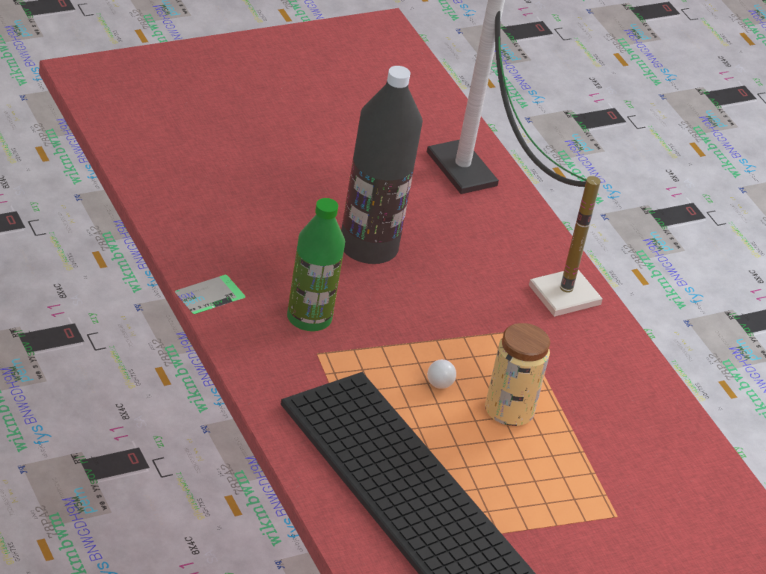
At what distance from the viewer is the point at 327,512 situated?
9.824 ft

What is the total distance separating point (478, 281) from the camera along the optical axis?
338.8 cm

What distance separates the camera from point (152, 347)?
163.28 inches

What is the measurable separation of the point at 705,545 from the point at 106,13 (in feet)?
7.56

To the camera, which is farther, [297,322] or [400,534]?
[297,322]

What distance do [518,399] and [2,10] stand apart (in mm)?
2124

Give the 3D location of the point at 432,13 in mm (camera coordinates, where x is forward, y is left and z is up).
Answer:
(5084, -108, 597)

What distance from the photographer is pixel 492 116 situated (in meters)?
4.82

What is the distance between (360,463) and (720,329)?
152.3 cm

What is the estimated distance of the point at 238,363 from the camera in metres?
3.18

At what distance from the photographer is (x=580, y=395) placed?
3.23 m

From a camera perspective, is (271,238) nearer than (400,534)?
No

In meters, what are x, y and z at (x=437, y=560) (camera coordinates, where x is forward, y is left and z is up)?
(2.932, -0.068, -0.344)

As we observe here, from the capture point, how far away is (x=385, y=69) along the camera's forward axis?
3.76m

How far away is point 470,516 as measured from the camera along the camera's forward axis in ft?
9.84

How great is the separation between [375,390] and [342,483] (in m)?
0.17

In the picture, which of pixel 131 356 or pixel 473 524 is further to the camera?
pixel 131 356
